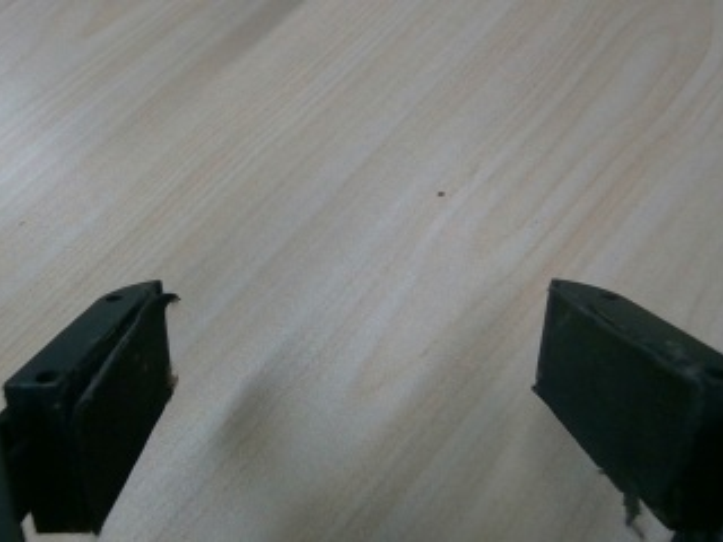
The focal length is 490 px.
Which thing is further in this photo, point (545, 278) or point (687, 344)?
point (545, 278)

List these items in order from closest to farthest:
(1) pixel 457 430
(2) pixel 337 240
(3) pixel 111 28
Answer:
(1) pixel 457 430
(2) pixel 337 240
(3) pixel 111 28

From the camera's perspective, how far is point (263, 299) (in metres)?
0.135

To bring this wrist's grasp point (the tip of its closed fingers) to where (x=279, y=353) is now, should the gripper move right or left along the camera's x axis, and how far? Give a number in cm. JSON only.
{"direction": "left", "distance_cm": 2.1}

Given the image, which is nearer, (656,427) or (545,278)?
(656,427)

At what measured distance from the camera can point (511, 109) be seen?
157 mm

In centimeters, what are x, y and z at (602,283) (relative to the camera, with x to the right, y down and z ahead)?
(6.2, 0.3, 13.2)

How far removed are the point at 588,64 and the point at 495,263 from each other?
0.077 meters

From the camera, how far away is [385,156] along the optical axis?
15.3 centimetres

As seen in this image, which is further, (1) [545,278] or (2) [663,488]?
(1) [545,278]

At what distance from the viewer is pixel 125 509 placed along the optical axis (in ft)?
0.376

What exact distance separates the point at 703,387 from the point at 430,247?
0.081 meters

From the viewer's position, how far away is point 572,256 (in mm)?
136

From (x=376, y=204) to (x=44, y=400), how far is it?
104 millimetres

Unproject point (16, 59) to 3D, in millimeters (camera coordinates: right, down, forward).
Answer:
(-138, -85, 184)

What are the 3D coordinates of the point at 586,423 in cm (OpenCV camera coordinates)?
(3.8, 2.6, 8.6)

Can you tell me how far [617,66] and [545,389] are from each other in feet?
0.372

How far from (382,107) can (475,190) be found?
0.139ft

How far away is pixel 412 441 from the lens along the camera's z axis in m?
0.118

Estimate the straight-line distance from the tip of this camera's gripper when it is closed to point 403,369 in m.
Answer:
0.024

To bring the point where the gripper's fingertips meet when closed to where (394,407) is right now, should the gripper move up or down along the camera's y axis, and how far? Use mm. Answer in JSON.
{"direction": "down", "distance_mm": 26}

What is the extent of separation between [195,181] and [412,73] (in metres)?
0.080

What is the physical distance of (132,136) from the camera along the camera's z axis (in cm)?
16.3

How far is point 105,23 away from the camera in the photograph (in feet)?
0.618

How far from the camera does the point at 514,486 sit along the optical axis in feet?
0.372

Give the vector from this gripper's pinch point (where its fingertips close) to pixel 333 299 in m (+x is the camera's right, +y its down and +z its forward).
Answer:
(-0.007, 0.000, 0.020)

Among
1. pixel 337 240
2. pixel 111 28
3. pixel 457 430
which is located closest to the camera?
pixel 457 430
